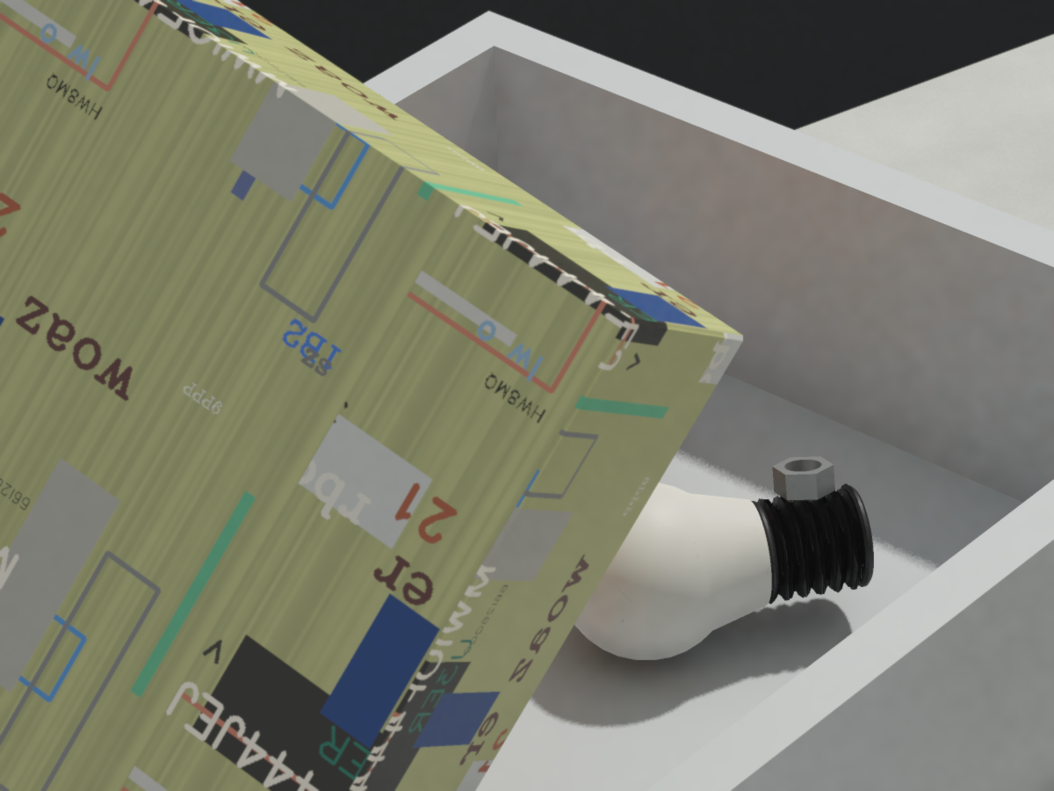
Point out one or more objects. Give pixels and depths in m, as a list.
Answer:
- nut (804,478): 1.118 m

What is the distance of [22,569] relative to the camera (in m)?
0.91

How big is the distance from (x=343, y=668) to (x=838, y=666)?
0.16 m

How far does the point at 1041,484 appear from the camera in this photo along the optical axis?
1.17 metres

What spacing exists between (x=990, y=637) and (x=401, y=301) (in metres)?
0.21

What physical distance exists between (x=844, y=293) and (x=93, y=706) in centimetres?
34.1

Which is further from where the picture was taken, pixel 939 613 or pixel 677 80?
pixel 677 80

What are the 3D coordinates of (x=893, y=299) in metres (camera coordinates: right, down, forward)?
(0.092, -0.024, 1.177)

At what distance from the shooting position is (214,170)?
35.31 inches

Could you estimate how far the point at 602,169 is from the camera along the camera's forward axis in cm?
122.8

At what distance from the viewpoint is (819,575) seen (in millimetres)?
1120

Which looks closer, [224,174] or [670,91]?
[224,174]

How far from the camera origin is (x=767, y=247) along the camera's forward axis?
3.934 ft

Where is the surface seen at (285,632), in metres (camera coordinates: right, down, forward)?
(-0.046, 0.045, 0.886)

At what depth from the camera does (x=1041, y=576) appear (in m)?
1.04

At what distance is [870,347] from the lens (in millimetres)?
1190

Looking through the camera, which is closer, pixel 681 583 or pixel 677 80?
pixel 681 583

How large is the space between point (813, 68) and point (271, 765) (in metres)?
0.83
